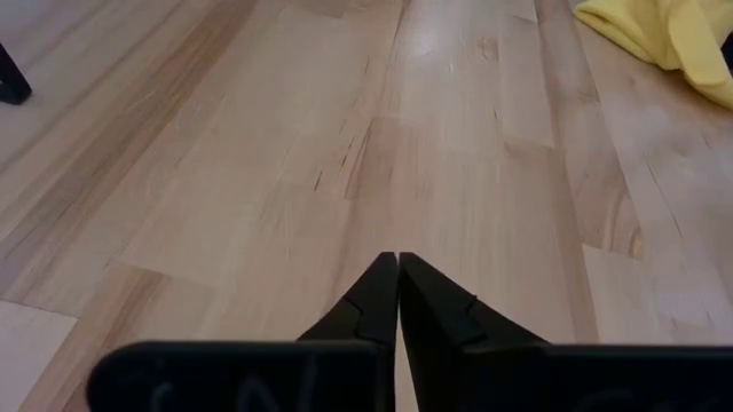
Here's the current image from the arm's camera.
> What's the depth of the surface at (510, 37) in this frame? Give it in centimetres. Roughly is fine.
35 cm
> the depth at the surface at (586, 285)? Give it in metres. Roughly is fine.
0.20 m
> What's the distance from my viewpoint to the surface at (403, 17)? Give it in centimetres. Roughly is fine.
33 cm
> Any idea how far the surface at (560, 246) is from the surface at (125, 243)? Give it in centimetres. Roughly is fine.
23 cm
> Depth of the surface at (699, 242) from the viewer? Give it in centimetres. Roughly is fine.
24 cm
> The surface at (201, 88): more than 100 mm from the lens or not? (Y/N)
Y
